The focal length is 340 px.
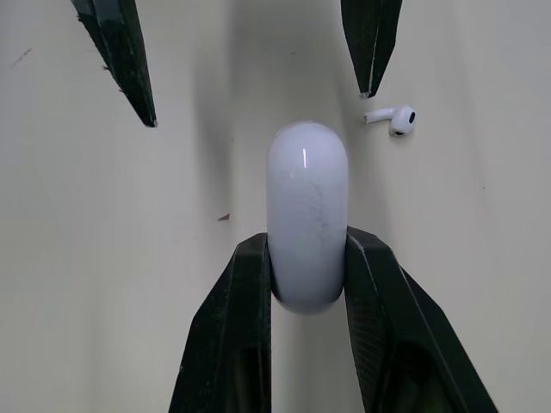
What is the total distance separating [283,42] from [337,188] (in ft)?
0.527

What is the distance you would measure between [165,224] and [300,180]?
12.4 cm

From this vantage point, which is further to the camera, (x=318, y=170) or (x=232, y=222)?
(x=232, y=222)

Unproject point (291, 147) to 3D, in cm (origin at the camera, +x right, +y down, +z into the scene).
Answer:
(0.3, -1.4, 8.0)

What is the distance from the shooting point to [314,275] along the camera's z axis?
0.081 metres

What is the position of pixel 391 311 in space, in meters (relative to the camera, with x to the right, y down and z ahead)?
(0.022, 0.020, 0.063)

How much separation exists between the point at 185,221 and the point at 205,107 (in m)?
0.068

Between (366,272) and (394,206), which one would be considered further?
(394,206)

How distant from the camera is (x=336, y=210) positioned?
0.079 metres

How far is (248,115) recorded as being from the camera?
0.647 ft

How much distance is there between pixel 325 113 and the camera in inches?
7.89

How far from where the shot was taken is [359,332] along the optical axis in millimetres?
73

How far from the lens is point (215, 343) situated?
6.1 centimetres

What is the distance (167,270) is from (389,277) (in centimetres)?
13.6

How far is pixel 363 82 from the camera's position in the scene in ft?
0.379

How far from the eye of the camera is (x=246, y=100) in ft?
0.652

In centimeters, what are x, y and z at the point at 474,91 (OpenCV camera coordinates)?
(12.5, -7.3, 20.9)

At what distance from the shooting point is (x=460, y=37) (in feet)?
0.708

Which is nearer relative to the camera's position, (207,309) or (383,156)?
(207,309)

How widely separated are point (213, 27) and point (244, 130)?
0.228ft
